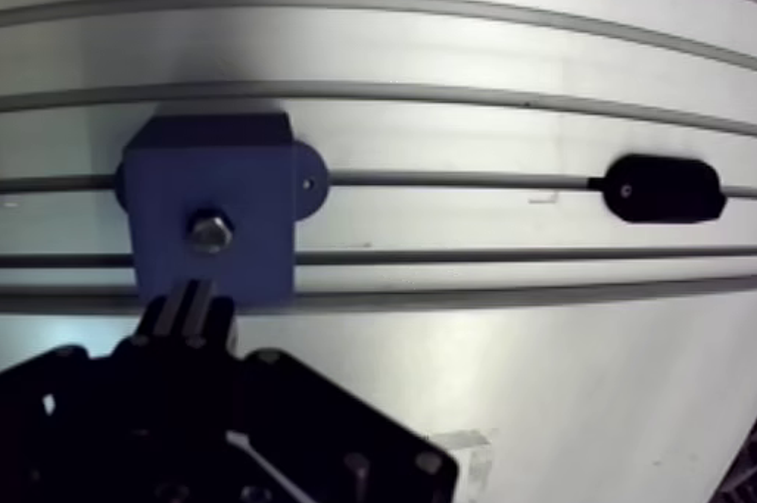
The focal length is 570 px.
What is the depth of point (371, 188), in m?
0.319
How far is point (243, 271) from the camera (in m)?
0.259
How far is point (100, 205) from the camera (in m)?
0.314
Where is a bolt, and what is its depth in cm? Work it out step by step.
Pixel: (208, 231)
Edge pixels: (187, 232), (231, 232)
Size in the image = 231 - 187 = 44 px
Actual size ≈ 1.9 cm
Depth = focal length × actual size / size in the image = 570 × 1.9 / 44 = 24.6 cm
